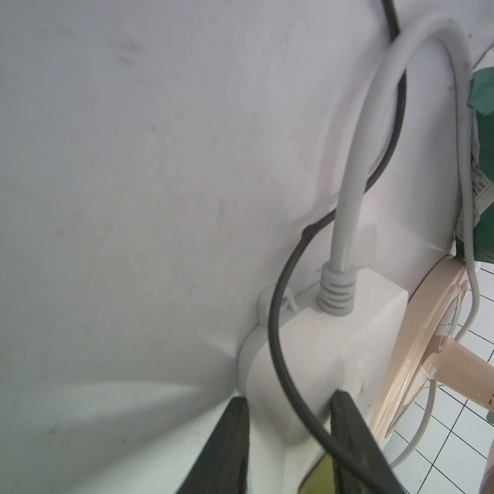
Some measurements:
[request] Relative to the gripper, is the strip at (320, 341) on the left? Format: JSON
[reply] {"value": false}
